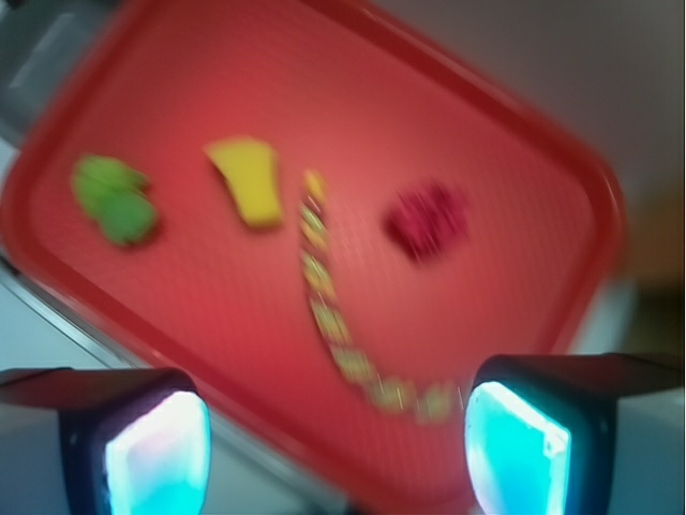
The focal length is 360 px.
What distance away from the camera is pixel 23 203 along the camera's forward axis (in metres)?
0.262

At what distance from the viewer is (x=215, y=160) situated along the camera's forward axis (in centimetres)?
27.7

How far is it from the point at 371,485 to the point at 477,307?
0.540 ft

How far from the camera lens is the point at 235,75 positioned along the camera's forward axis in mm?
297

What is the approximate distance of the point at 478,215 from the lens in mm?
300

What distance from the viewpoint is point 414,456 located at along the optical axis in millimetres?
275

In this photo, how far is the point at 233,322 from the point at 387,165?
18.1cm

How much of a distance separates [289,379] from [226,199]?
152mm

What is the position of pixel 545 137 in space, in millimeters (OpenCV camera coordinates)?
(197, -112, 306)

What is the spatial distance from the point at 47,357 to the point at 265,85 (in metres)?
0.281

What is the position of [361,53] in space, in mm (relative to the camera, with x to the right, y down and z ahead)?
(32, -188, 310)

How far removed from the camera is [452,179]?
302 mm

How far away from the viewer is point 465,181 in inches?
11.92

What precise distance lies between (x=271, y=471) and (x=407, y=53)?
368 millimetres

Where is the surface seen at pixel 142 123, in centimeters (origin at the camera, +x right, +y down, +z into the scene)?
(-15.2, -11.5, 28.5)

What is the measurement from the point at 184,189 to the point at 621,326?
39.8 centimetres

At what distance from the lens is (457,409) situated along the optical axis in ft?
0.921

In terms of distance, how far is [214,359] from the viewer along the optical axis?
0.272 m
